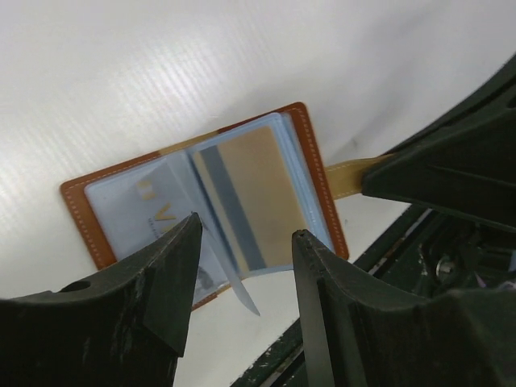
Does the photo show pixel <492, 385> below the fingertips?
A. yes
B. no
A

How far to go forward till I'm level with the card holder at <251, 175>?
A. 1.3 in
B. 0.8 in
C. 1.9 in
C

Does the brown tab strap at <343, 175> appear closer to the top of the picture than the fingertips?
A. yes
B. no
A

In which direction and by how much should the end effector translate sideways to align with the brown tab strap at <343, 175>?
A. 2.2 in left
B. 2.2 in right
B

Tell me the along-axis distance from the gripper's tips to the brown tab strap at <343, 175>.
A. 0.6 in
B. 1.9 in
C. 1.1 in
B

